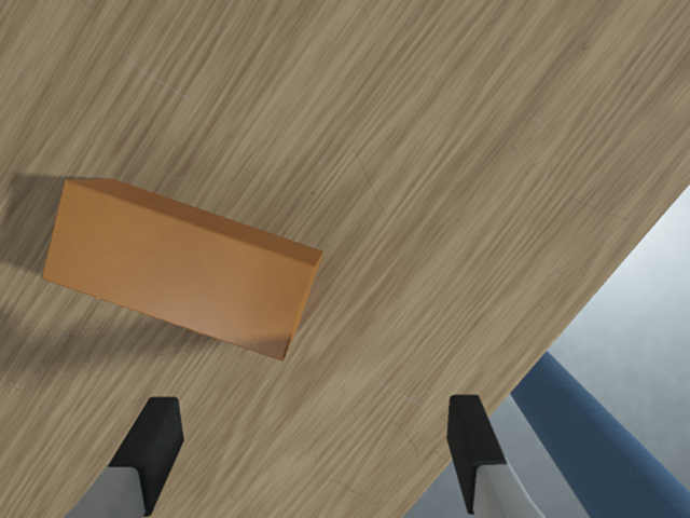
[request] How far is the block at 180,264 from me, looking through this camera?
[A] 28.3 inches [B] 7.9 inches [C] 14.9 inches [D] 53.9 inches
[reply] B
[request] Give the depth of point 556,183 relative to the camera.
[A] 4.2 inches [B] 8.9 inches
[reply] B
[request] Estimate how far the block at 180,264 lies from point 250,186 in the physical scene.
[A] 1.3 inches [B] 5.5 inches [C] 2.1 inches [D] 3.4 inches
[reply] C
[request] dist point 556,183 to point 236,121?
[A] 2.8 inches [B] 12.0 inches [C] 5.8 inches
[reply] C
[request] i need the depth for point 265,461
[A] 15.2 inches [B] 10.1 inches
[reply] B
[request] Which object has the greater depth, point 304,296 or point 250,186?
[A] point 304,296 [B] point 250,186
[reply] B
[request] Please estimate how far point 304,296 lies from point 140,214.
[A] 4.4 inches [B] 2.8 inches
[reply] B
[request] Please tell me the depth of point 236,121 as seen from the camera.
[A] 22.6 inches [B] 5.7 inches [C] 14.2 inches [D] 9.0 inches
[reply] D
